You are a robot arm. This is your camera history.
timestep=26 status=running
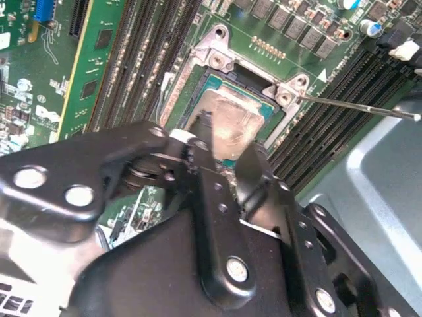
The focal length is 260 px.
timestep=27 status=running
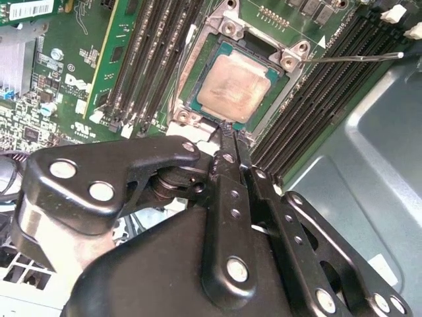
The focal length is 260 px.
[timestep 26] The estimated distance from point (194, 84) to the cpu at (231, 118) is 0.031 m.
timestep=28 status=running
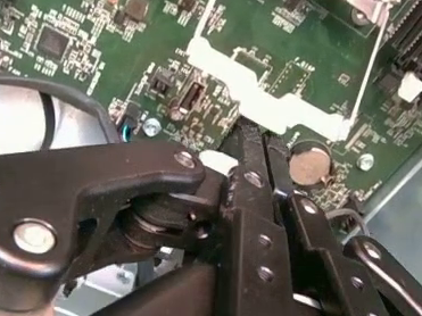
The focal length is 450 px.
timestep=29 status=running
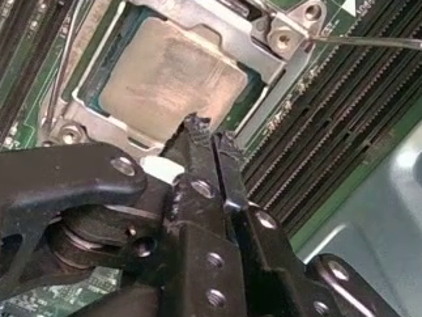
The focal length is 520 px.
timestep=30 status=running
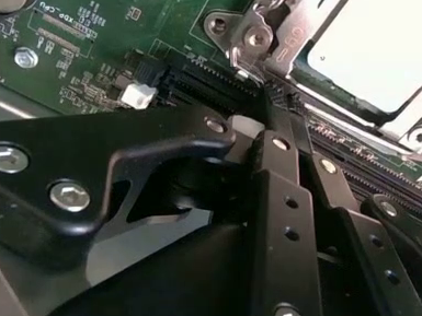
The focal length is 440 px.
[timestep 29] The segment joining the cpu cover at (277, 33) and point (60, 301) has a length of 0.158 m.
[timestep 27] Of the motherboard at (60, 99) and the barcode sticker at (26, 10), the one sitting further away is the motherboard.
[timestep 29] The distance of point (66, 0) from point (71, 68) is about 0.023 m.
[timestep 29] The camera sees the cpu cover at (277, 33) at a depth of 0.180 m.
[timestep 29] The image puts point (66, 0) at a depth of 0.172 m.
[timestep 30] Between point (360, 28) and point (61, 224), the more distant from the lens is point (360, 28).
